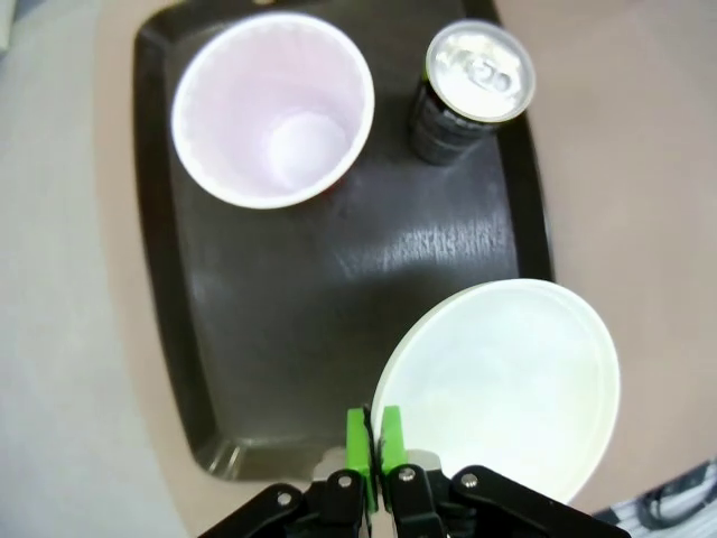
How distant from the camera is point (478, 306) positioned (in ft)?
0.454

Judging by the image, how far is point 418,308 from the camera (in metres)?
0.289

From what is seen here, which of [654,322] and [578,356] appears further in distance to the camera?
[654,322]

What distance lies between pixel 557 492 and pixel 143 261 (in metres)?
0.318

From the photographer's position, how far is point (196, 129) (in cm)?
19.0

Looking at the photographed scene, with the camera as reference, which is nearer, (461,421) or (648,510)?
(461,421)

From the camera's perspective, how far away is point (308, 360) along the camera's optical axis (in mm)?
295

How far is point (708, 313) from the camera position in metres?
0.279

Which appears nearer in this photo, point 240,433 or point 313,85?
point 313,85

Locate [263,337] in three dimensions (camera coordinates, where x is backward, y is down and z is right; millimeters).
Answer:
(-295, 47, -70)

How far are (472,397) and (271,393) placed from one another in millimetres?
192

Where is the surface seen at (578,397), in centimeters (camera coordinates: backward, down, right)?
(-14.2, 4.9, 8.9)

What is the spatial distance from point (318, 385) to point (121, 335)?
6.91 inches

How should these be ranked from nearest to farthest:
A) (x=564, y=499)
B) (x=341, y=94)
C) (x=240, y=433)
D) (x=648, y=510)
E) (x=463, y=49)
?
(x=564, y=499)
(x=463, y=49)
(x=341, y=94)
(x=240, y=433)
(x=648, y=510)

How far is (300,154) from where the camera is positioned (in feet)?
0.919

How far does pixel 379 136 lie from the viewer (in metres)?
0.279

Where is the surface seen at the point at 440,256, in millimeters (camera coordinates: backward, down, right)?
(-284, -13, 59)

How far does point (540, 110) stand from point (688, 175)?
16.0cm

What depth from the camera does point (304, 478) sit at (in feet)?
0.919

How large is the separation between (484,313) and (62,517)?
20.91 inches

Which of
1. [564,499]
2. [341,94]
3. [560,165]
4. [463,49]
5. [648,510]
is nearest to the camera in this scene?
[564,499]

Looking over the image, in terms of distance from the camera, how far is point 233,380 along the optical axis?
0.983 feet

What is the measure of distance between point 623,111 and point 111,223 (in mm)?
440
